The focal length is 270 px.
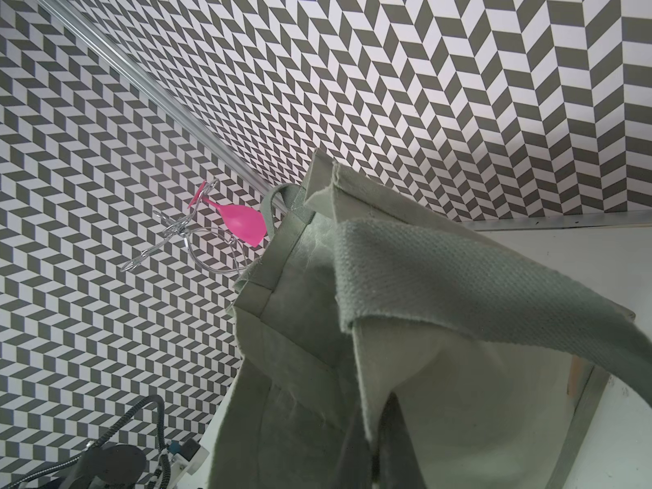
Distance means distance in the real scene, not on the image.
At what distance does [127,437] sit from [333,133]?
0.876 meters

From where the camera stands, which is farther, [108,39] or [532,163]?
[108,39]

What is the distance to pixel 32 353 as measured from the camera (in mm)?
636

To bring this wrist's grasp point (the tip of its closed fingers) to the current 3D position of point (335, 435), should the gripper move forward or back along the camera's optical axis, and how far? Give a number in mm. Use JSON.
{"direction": "back", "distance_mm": 20}

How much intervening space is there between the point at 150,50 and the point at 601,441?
91.8 centimetres

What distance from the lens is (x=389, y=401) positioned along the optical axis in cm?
8.0

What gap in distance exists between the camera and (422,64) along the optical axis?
13.09 inches

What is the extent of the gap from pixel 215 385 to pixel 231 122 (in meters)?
0.729

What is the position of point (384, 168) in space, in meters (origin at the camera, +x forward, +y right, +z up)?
(0.519, 0.115, 0.135)

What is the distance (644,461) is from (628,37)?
35.5cm

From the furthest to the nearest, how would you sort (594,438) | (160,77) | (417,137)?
(160,77), (417,137), (594,438)

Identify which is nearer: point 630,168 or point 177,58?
point 630,168

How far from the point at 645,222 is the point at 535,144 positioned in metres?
0.167

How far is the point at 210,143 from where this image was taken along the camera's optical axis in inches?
30.79

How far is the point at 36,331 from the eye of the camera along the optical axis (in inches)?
25.05

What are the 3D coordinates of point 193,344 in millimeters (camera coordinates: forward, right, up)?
(839, -383, -275)

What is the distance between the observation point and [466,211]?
1.594ft

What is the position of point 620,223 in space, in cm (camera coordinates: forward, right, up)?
(33.1, 39.4, 2.6)

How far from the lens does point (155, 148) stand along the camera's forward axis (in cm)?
74.7

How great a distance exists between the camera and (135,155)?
0.723m

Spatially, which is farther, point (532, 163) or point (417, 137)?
point (417, 137)

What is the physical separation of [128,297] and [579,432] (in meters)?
0.891

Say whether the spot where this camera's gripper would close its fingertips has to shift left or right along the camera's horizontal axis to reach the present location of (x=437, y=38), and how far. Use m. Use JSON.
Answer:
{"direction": "right", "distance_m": 0.117}

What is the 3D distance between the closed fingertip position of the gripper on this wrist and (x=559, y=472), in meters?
0.317

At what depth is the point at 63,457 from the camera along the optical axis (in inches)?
26.63

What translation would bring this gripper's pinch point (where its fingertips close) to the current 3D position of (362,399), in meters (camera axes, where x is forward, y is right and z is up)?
(-0.024, 0.000, 0.015)

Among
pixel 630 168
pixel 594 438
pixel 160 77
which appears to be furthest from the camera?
pixel 160 77
